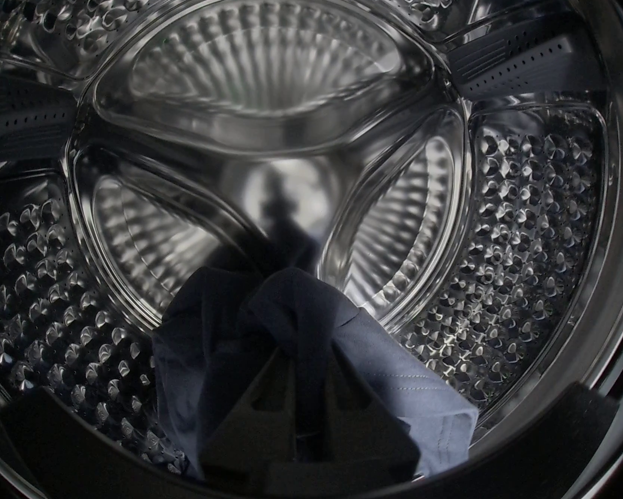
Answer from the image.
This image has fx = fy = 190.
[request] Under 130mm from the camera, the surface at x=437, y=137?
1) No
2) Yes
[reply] 1
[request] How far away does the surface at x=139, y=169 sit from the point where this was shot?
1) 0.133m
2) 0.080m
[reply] 1
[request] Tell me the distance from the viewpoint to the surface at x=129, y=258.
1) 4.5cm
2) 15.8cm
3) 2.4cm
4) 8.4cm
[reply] 2
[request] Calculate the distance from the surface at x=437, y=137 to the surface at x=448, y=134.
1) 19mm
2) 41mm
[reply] 1
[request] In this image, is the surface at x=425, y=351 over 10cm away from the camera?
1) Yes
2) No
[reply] 1
